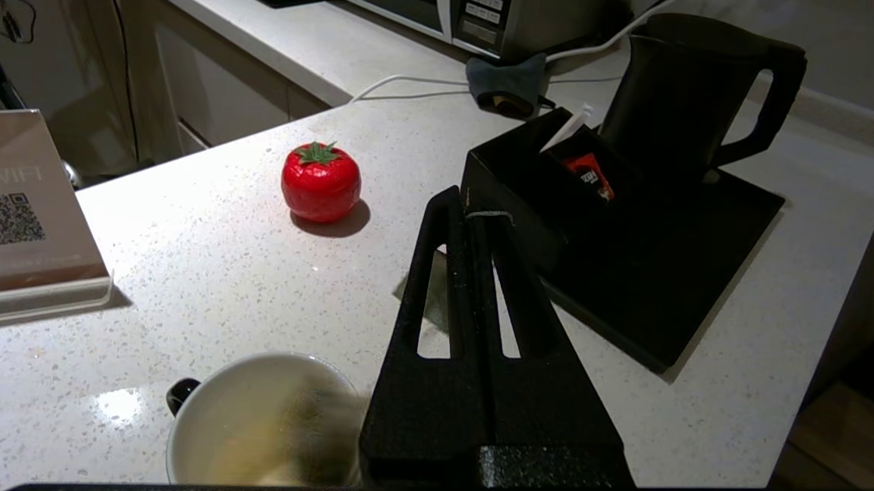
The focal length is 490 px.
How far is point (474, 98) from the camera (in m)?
0.732
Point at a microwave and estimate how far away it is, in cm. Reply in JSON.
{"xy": [509, 4], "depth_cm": 72.6}
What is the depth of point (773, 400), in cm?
40.3
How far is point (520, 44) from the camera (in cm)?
78.9
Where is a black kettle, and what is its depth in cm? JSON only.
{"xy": [698, 59], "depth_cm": 47.1}
